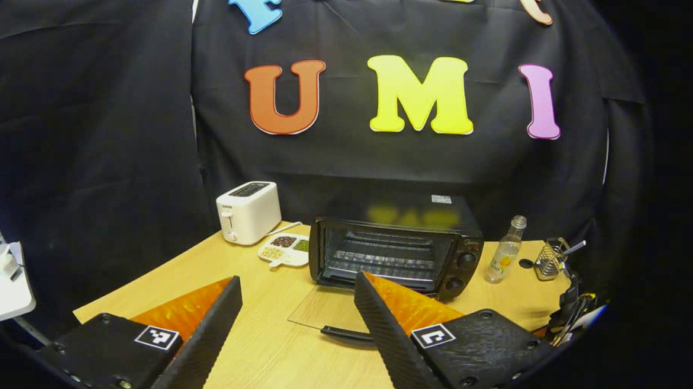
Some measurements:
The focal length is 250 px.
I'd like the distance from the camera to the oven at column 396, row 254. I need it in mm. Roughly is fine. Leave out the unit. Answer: 563
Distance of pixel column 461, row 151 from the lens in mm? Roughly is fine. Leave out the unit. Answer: 708
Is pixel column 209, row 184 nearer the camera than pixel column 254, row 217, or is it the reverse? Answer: pixel column 254, row 217
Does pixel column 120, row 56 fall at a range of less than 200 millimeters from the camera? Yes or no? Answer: No
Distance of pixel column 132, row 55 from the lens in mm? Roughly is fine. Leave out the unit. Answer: 425
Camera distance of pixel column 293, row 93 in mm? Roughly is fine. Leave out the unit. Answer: 744
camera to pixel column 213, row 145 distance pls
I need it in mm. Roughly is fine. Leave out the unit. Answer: 831
